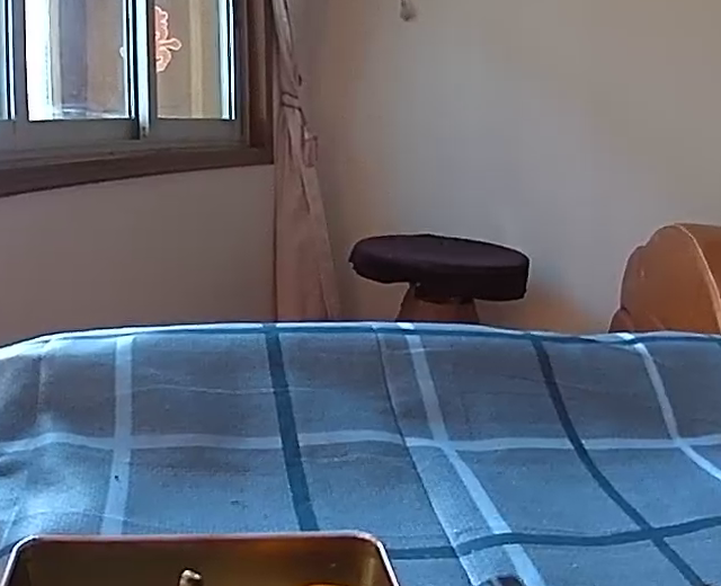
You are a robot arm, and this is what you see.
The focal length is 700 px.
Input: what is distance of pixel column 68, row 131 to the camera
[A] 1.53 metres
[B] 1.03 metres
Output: A
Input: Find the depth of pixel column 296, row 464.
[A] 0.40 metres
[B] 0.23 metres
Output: A
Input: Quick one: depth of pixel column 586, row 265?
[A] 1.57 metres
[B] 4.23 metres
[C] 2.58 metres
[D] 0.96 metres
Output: C
